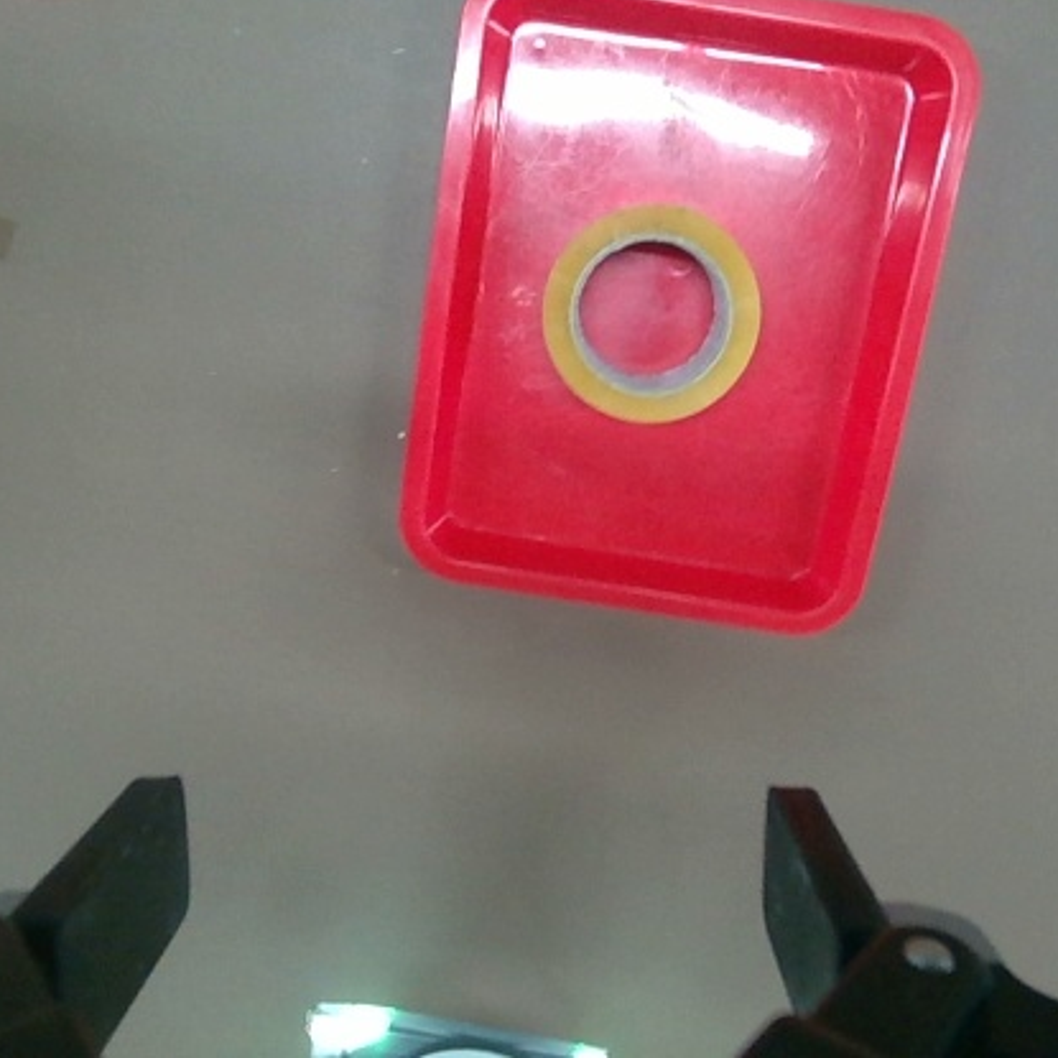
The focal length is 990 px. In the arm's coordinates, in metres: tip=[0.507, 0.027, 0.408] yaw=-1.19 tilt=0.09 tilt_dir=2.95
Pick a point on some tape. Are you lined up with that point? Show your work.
Tape: at (664, 396)
Where the gripper would land: (558, 418)
Gap right in the image ≈ 0.059 m
Gap up in the image ≈ 0.014 m
Image right, in the arm's axes = (cos(yaw), sin(yaw)) = (cos(-1.19), sin(-1.19)) = (0.372, -0.928)
Image up, in the arm's axes = (-sin(yaw), cos(yaw)) = (0.928, 0.372)
Move = gap right × image right + gap up × image up = 0.059 × (0.372, -0.928) + 0.014 × (0.928, 0.372) = (0.035, -0.050) m
New position = tip + move = (0.507, 0.027) + (0.035, -0.050) = (0.542, -0.023) m
Length of the move = √(0.035² + (-0.050)²) = 0.061 m
Lined up (within 0.02 m)? 0.061 ≥ 0.02, so no
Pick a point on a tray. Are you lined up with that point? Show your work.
Tray: at (699, 177)
Where the gripper would land: (558, 418)
Gap right in the image ≈ 0.078 m
Gap up in the image ≈ 0.133 m
Image right, in the arm's axes = (cos(yaw), sin(yaw)) = (cos(-1.19), sin(-1.19)) = (0.372, -0.928)
Image up, in the arm's axes = (-sin(yaw), cos(yaw)) = (0.928, 0.372)
Move = gap right × image right + gap up × image up = 0.078 × (0.372, -0.928) + 0.133 × (0.928, 0.372) = (0.152, -0.023) m
New position = tip + move = (0.507, 0.027) + (0.152, -0.023) = (0.659, 0.004) m
Length of the move = √(0.152² + (-0.023)²) = 0.154 m
Lined up (within 0.02 m)? 0.154 ≥ 0.02, so no
